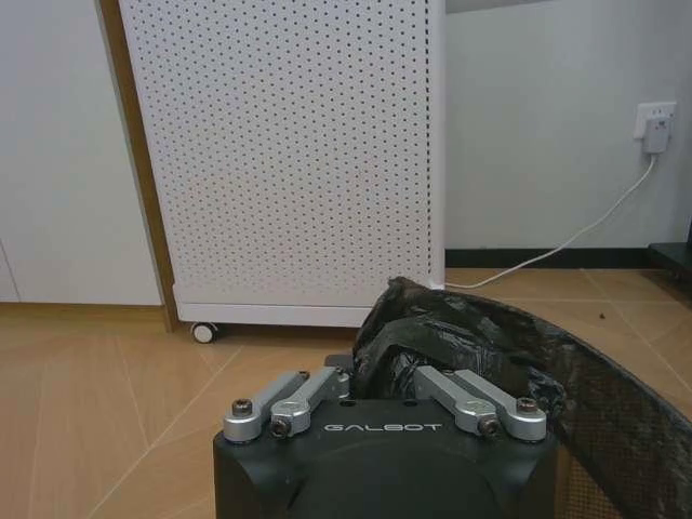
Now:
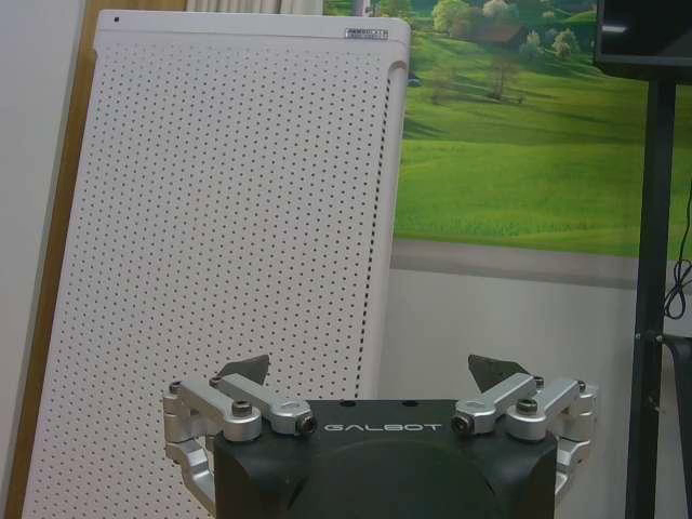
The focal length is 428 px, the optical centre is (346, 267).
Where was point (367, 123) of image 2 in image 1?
out of view
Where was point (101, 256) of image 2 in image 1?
[159, 23]
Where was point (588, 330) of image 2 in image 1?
[672, 38]
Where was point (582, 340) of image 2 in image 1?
[663, 52]
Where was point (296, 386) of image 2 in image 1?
[370, 110]
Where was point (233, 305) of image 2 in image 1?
[295, 42]
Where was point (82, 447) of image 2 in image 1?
[199, 202]
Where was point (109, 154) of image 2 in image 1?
out of view
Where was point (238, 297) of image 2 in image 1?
[299, 33]
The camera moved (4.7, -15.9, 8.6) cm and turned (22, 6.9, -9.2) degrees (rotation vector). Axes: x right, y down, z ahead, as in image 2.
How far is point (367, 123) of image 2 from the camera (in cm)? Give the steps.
In image 1: out of view, so can't triangulate
Depth by eye ~ 68.0 cm
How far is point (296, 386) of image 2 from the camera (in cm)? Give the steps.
In image 1: (370, 110)
Lens distortion: small
Without the rotation = (370, 110) rotated by (-22, -6.9, 9.2) degrees = (329, 282)
Shift in y = 282 - 386 = -104 px
Pixels from centre = 282 - 267 = 15 px
Depth = (focal length * move down - pixels from centre * move ahead) / shift = (428 * (-15.9) - 15 * 8.6) / (-104) = (-6805.2 - 129) / (-104) = -6934.2 / (-104) = 66.7 cm
